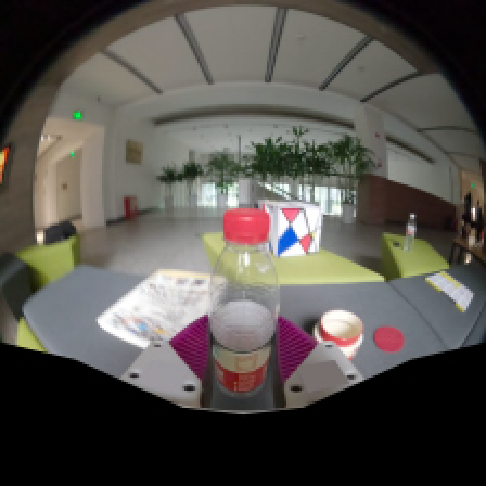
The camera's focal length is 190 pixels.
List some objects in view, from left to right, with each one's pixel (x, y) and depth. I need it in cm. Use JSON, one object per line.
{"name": "red fire extinguisher box", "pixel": [129, 202], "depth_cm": 413.1}
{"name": "framed picture", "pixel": [133, 148], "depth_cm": 406.8}
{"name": "newspaper", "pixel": [161, 307], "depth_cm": 42.1}
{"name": "green potted plant", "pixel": [170, 176], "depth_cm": 553.5}
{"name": "green potted plant", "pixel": [192, 170], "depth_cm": 551.1}
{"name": "green potted plant", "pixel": [220, 168], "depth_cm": 549.7}
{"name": "colorful geometric box", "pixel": [296, 226], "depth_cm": 75.2}
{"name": "green bench", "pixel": [322, 267], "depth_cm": 67.4}
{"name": "white red cup", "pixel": [343, 328], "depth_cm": 26.7}
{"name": "green potted plant", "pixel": [352, 159], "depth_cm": 321.1}

